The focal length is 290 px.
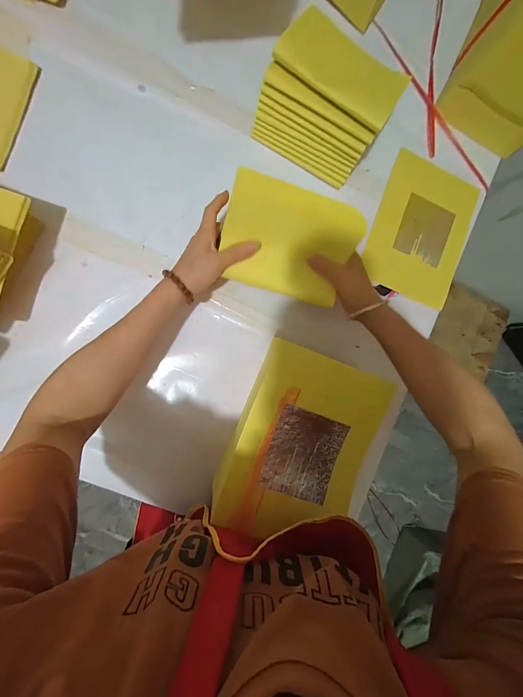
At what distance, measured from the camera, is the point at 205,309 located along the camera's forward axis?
0.446m

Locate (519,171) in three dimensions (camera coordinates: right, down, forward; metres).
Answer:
(0.682, -0.467, 0.777)

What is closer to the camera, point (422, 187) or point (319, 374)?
point (319, 374)

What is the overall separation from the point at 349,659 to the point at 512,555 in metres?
0.135

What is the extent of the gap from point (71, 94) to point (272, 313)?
0.421 m

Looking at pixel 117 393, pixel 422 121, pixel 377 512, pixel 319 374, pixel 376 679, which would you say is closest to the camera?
pixel 376 679

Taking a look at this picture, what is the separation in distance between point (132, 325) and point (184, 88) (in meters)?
0.389

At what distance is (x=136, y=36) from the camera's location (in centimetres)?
43.4

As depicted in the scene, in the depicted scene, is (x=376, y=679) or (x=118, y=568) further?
(x=118, y=568)

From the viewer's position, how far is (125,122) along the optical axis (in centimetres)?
42.9

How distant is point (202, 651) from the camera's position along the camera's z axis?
0.158 meters

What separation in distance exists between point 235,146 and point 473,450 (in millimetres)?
520

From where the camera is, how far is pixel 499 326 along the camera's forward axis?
4.578ft

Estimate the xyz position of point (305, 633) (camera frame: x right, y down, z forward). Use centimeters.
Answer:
(2.6, 16.5, 17.0)

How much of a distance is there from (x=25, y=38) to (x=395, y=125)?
1.851 ft

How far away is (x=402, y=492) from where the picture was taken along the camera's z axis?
4.707ft

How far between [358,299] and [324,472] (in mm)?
229

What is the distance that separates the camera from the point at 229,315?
18.07 inches

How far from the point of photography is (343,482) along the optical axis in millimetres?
372

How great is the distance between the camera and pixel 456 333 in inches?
55.96

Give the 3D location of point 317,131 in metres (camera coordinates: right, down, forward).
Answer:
(0.078, -0.302, 0.409)

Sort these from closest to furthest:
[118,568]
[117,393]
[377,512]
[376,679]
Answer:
[376,679], [118,568], [117,393], [377,512]

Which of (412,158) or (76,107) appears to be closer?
(76,107)
